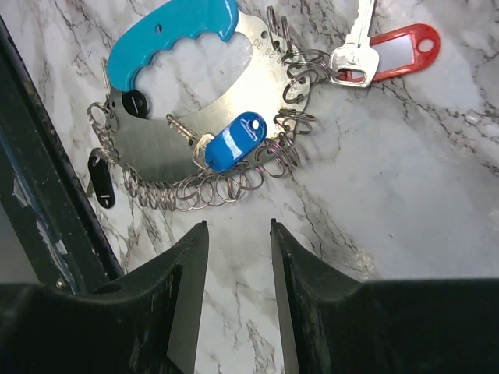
Question: If a tape measure were stretched from the blue-headed key at (236, 140) to the red-tagged key at (390, 53), which way would it unroll in the image, right or left? Answer in JSON.
Answer: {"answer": "right"}

Question: If the camera had to dodge the red-tagged key at (390, 53), which way should it dodge, left or right? Answer in JSON.
Answer: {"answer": "left"}

